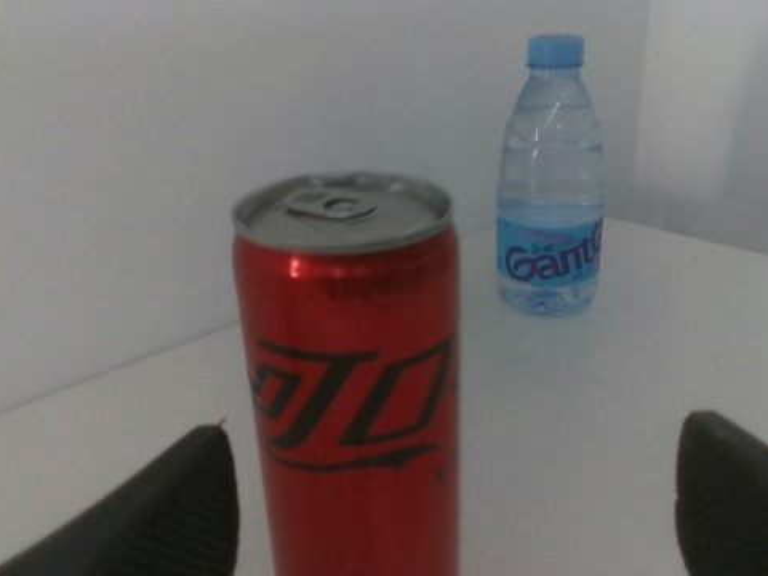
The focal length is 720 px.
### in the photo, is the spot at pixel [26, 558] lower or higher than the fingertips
lower

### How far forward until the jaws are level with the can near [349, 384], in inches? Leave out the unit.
2.3

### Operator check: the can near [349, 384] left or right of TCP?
left

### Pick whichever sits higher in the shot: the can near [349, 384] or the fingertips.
the can near [349, 384]

